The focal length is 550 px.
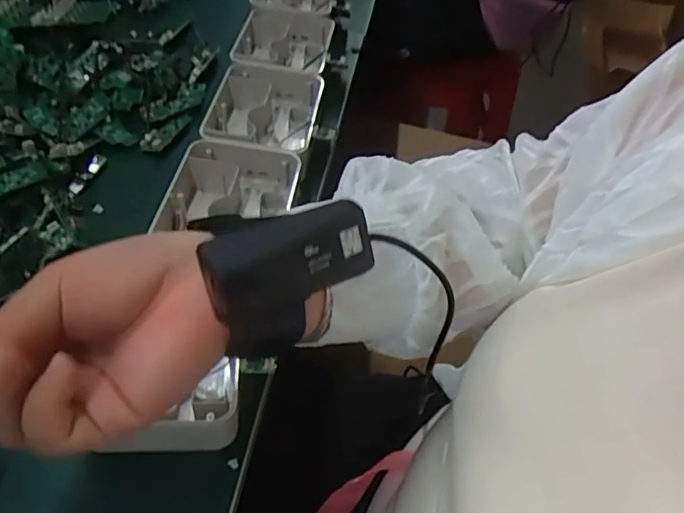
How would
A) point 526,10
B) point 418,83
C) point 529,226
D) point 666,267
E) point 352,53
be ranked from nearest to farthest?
point 666,267 < point 529,226 < point 352,53 < point 526,10 < point 418,83

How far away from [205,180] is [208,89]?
15.0 centimetres

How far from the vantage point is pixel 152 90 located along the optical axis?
1.813 ft

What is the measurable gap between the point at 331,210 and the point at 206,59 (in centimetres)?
45.5

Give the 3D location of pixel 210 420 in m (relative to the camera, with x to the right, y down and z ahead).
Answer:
(-0.078, 0.097, 0.327)

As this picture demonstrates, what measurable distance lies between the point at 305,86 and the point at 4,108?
0.901ft

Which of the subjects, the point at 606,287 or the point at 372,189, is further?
the point at 372,189

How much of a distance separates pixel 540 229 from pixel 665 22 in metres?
2.077

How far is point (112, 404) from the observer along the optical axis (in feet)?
0.749

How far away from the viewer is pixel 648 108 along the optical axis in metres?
0.250

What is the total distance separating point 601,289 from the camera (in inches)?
8.72

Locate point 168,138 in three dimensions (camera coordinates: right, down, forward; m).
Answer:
(-0.169, -0.115, 0.537)

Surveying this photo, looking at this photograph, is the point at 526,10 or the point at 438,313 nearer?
the point at 438,313

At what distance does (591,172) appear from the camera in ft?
0.874

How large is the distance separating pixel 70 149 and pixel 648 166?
0.440 metres

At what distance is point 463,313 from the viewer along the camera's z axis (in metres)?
0.322

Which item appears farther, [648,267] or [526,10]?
[526,10]

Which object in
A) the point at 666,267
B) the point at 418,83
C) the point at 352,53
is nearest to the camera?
the point at 666,267

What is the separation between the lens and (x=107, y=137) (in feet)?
1.713

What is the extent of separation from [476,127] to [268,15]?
1.002 metres

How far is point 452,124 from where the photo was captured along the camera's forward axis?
4.980ft

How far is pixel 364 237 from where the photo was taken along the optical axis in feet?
0.754

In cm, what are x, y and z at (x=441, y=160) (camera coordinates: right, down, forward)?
(6.2, -6.0, 34.4)
